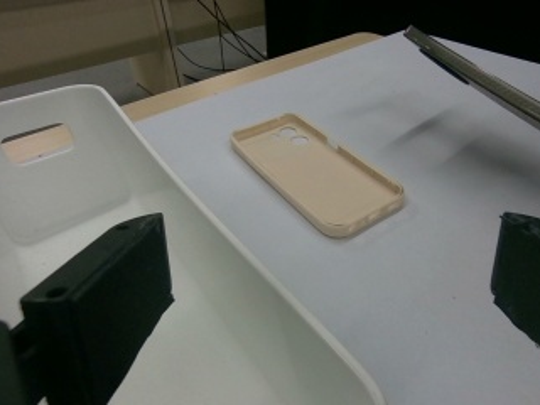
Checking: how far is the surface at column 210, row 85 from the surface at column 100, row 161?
Approx. 11.5 in.
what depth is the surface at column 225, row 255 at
Approx. 6.1 in.
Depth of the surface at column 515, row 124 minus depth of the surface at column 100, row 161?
Approx. 3.6 in.
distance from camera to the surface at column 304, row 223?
Approx. 10.9 in.
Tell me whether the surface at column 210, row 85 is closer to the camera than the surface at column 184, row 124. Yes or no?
No.
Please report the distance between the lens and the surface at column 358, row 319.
Approx. 8.4 in.
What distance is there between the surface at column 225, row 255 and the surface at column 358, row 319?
Approx. 4.0 in.
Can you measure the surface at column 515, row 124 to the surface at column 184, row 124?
Approx. 14.1 in.
